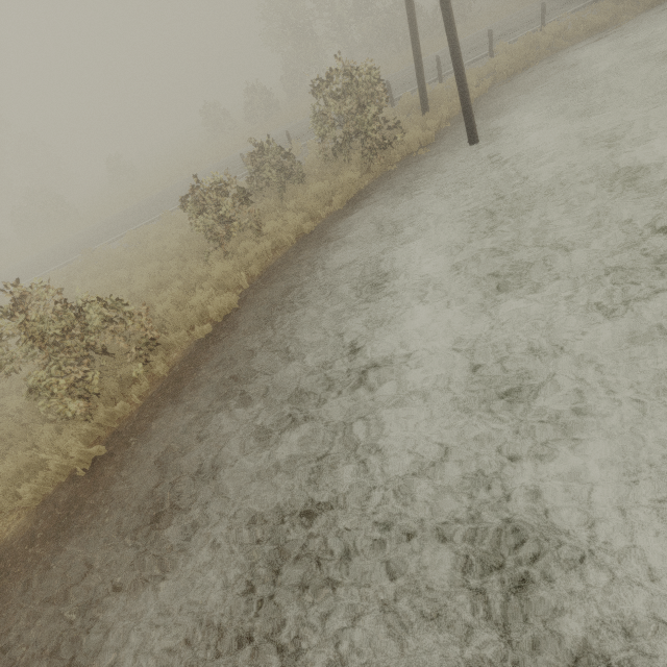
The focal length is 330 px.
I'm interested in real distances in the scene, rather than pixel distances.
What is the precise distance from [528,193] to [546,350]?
4.51 meters

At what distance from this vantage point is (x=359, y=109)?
10367 mm

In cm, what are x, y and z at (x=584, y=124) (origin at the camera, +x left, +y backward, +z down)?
(-640, -852, -534)

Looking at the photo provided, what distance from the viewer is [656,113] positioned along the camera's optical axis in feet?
25.3

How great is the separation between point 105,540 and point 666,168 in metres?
11.4

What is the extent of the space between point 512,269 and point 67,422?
9.32m

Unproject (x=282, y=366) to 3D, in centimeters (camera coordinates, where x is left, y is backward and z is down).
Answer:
(92, -608, 60)

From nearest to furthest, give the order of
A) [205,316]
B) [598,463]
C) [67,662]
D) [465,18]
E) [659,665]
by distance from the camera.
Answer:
[659,665] → [598,463] → [67,662] → [205,316] → [465,18]

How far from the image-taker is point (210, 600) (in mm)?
3758

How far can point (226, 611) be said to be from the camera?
3629 millimetres

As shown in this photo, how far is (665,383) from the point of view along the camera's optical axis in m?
3.74

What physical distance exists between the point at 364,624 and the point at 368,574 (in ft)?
1.29

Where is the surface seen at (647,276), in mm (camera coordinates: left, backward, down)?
(-4501, -4777, -814)

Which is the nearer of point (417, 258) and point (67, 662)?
point (67, 662)

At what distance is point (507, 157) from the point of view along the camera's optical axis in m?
8.73

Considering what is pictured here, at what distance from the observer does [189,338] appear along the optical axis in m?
7.85

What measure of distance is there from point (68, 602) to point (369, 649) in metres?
4.00

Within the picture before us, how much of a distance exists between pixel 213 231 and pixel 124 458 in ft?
21.8

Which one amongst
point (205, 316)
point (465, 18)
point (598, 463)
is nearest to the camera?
point (598, 463)

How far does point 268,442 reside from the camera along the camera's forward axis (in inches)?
197

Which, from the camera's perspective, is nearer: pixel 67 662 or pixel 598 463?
pixel 598 463

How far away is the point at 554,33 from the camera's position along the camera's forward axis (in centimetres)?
1390

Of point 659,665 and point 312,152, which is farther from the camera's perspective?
point 312,152
